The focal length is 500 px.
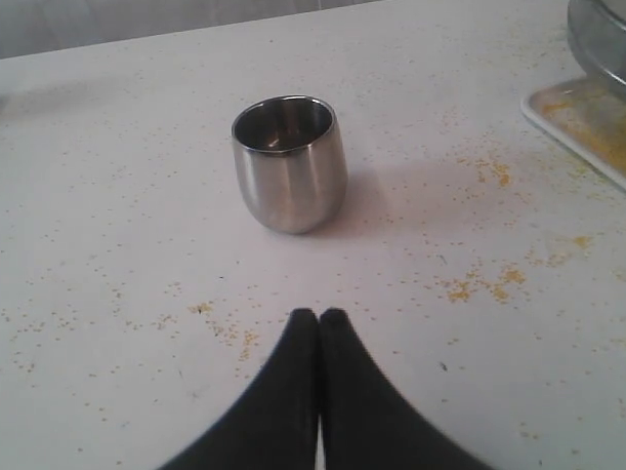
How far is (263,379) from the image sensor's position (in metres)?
0.086

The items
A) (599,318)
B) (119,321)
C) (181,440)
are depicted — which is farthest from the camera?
(119,321)

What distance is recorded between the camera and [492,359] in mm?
268

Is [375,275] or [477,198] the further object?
[477,198]

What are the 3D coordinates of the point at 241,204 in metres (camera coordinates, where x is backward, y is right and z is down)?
(-0.383, -0.055, -0.023)

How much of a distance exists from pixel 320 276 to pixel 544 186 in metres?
0.176

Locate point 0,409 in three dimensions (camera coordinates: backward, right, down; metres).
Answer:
(-0.282, -0.171, 0.095)

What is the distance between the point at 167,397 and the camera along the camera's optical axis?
0.276 meters

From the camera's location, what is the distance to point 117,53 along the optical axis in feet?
2.080

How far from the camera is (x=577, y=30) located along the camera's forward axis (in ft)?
1.074

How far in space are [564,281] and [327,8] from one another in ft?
1.905

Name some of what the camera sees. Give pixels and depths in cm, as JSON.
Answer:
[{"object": "steel cup", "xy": [289, 162], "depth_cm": 30.3}, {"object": "tray", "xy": [589, 126], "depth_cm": 39.9}]

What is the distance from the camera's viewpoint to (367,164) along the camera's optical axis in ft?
1.319

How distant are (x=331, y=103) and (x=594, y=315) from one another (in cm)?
29.4

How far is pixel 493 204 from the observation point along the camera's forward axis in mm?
353

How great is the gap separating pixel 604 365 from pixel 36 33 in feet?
2.705

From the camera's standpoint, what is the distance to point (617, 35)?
29.1cm

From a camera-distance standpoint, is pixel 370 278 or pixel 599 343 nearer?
pixel 599 343
